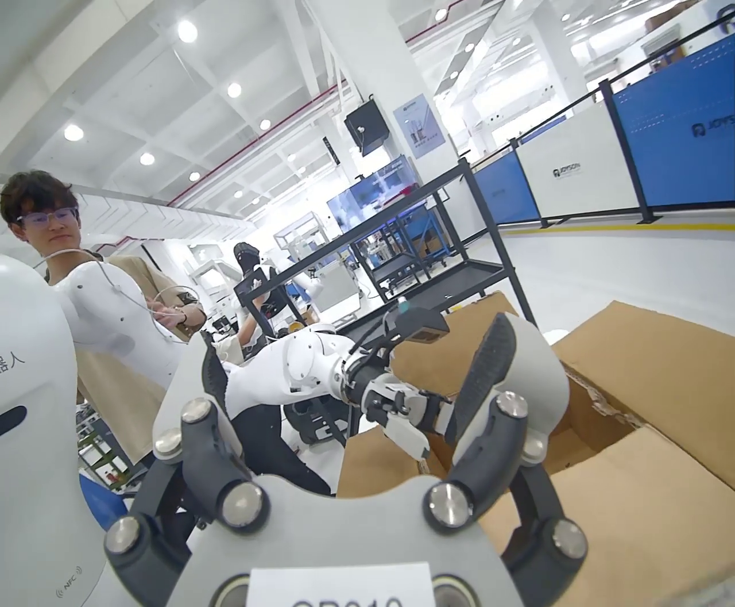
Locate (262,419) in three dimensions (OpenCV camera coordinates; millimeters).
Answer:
(-311, 393, 903)

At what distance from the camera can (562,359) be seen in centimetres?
37.1

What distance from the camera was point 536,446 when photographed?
0.243 feet

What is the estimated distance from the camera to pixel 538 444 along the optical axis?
2.92 inches

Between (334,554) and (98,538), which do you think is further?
(98,538)

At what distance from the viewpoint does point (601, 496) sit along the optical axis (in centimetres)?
21.5

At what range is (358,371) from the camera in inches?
13.65

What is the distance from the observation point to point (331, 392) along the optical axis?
0.367 metres

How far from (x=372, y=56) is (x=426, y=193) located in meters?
3.133

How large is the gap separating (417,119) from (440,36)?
93.79 inches

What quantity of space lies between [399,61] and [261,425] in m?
3.614

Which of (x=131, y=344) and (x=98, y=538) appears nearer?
(x=98, y=538)

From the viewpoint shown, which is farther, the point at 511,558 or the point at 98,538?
the point at 98,538

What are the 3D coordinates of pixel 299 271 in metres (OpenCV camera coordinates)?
(-0.172, -0.077, 0.815)

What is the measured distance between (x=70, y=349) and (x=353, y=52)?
3755 mm

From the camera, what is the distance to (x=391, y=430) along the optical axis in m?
0.261

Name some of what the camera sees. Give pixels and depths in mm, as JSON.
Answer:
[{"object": "box", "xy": [633, 356], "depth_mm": 299}]

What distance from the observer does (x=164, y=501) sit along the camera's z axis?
0.069 metres
